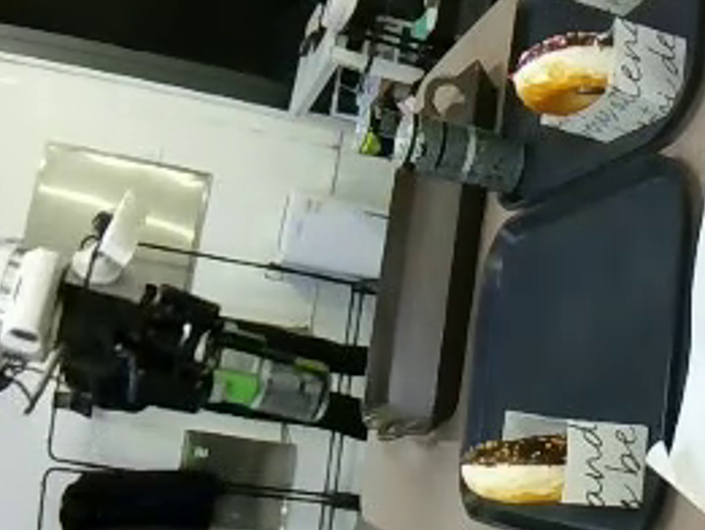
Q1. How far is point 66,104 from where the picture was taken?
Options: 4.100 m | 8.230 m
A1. 4.100 m

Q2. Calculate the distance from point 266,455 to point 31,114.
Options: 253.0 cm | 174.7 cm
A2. 174.7 cm

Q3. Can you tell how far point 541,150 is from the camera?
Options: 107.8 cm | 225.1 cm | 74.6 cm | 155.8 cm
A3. 74.6 cm

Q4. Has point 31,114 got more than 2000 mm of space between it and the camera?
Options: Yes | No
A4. Yes

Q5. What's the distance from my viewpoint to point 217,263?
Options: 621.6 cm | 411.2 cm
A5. 411.2 cm

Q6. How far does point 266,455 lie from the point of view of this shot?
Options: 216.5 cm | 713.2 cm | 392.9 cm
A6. 392.9 cm

